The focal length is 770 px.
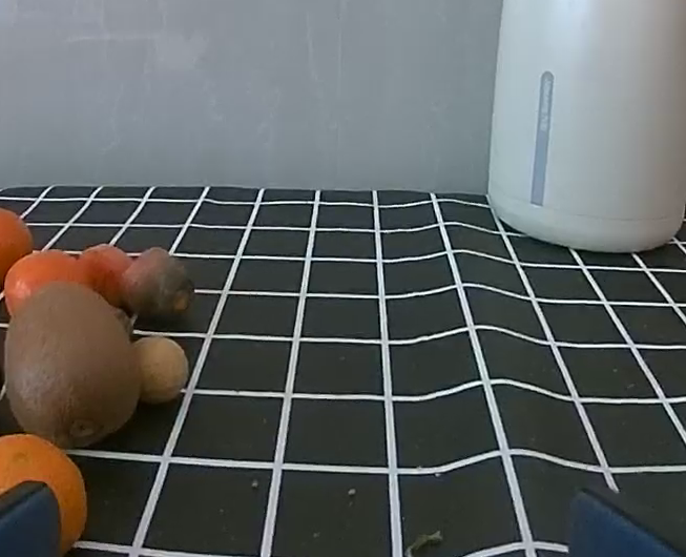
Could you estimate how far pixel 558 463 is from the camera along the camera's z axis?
25.0 centimetres

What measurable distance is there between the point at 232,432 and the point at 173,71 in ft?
1.103

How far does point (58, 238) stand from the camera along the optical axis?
1.460ft

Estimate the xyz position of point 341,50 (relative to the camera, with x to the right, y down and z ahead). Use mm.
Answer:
(0, -156, 521)

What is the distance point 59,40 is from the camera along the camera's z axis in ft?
1.714

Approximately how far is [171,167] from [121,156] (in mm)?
39

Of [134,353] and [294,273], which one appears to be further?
[294,273]

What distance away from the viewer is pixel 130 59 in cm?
52.7

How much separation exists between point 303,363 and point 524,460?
10.8 centimetres

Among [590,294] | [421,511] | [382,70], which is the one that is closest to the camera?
[421,511]

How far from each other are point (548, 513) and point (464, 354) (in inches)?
4.16

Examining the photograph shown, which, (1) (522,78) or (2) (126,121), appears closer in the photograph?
(1) (522,78)

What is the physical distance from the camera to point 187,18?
0.515m

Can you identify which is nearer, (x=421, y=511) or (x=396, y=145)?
(x=421, y=511)

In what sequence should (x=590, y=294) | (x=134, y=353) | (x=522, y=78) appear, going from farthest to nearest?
(x=522, y=78) → (x=590, y=294) → (x=134, y=353)

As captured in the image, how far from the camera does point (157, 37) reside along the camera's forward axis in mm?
521

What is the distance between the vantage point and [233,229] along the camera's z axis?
458mm

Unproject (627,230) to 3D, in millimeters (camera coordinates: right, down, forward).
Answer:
(164, -28, 429)

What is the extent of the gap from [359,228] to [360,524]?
0.261m

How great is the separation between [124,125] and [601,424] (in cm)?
40.3

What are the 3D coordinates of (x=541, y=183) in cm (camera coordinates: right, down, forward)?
(11.3, -5.4, 43.2)

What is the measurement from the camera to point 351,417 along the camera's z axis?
0.929 ft

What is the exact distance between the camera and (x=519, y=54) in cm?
42.7
